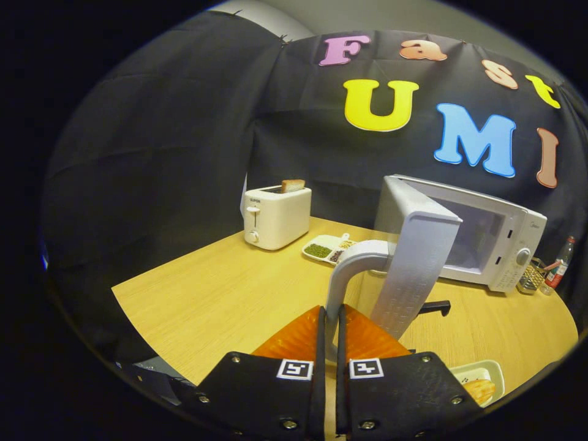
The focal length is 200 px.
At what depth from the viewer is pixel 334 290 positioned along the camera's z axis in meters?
0.121

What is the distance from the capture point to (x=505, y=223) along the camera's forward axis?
0.236 metres

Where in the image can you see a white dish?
[490, 373]

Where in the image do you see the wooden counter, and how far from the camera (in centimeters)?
(212,294), 33.9 centimeters

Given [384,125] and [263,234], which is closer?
[263,234]

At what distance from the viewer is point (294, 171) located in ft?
2.797

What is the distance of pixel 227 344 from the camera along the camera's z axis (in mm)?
225

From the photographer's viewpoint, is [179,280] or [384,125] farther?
[384,125]

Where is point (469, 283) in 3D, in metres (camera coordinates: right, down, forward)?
(0.403, 0.172, 0.313)

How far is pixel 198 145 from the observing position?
0.679 meters

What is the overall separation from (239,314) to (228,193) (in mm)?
699

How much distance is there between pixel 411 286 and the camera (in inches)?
3.81

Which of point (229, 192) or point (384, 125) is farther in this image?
point (229, 192)

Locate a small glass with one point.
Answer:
(530, 277)

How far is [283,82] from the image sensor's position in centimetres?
76.6

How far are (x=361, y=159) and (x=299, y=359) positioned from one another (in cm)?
77.5

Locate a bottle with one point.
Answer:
(560, 270)

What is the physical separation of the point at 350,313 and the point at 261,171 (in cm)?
88.7

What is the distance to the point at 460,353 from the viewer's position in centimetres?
15.0

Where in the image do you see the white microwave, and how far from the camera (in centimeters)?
(487,239), 30.3 centimeters

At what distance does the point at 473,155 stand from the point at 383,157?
14.27 inches

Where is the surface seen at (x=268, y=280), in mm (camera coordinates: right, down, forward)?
(-55, 138, 389)

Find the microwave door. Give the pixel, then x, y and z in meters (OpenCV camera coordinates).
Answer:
(417, 263), at (0.067, 0.027, 0.092)
